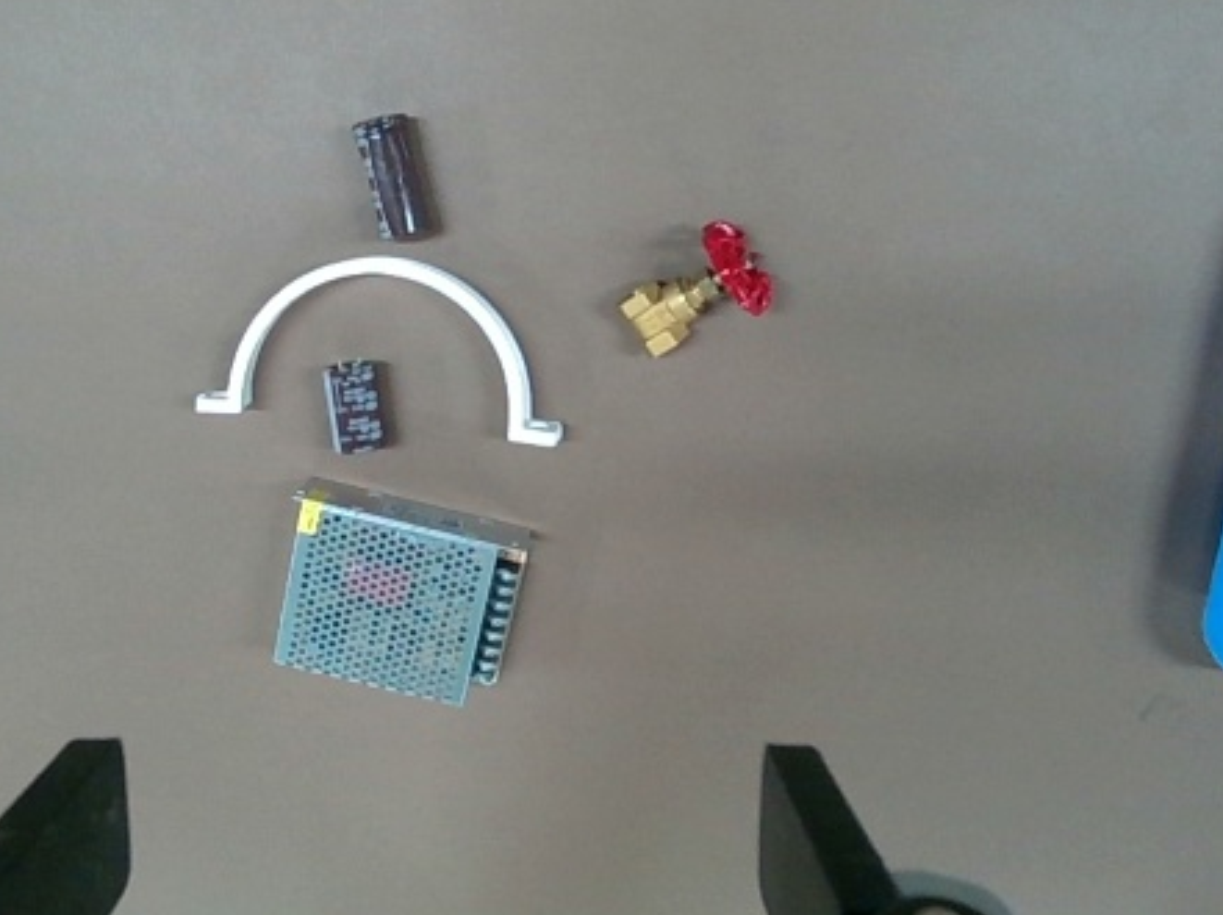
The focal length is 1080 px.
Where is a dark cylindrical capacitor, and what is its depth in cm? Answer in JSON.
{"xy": [386, 137], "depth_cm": 54.8}
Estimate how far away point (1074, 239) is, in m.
0.556
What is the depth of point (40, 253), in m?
0.596
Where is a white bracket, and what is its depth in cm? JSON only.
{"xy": [531, 428], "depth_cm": 57.5}
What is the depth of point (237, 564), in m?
0.627
